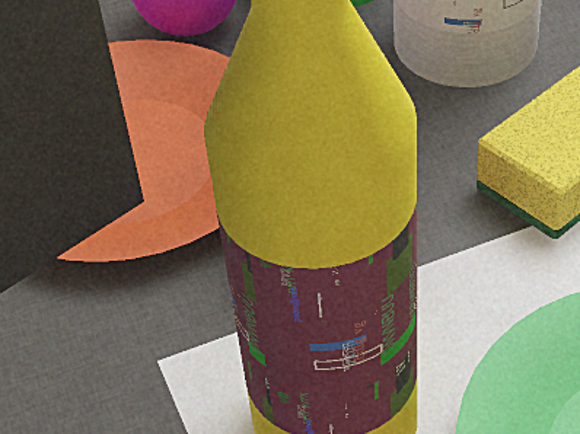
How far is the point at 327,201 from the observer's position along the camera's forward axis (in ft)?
1.42

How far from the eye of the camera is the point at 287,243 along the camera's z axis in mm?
449

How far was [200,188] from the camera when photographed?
697 mm

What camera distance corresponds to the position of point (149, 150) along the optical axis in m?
0.72

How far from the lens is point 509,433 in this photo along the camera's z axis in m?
0.56

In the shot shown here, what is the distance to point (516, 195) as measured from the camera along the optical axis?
661mm

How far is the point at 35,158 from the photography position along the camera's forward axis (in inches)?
18.82
